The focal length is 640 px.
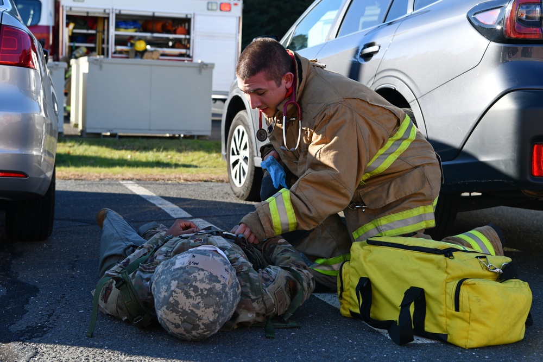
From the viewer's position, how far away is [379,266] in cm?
275

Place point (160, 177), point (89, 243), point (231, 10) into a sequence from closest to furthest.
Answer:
point (89, 243) → point (160, 177) → point (231, 10)

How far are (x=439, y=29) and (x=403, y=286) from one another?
1693 millimetres

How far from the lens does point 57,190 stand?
639 centimetres

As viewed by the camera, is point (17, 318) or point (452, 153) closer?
point (17, 318)

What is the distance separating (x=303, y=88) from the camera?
3068mm

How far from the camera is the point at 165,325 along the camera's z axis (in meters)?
2.46

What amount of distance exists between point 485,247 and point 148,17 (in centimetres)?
1285

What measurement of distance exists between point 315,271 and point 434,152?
2.89 ft

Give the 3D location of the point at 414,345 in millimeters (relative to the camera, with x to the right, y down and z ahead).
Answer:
(581, 671, 2586)

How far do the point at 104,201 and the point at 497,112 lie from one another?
12.3 feet

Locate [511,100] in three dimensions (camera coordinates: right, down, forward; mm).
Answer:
(1200, -401, 3180)

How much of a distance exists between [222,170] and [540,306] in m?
5.77

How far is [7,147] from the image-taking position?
10.9 feet

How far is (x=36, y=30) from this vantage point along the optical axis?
14.1 meters

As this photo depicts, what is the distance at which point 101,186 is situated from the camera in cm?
676

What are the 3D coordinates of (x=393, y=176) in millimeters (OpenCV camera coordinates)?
(606, -21, 3148)

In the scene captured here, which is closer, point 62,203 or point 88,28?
point 62,203

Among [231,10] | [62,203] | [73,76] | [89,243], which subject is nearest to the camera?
[89,243]

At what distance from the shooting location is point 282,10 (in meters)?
31.5

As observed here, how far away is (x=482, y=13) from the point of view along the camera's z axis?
3.37 metres

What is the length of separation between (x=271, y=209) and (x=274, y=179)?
768mm
